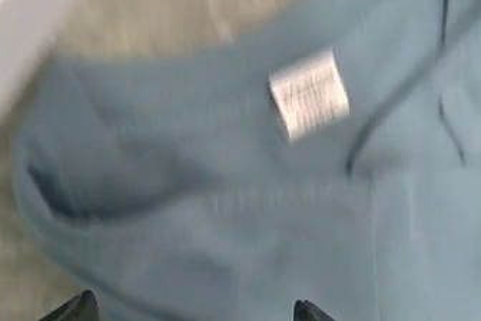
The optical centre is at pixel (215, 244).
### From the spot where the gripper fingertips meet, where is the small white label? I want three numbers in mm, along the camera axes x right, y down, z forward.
40, -73, 54

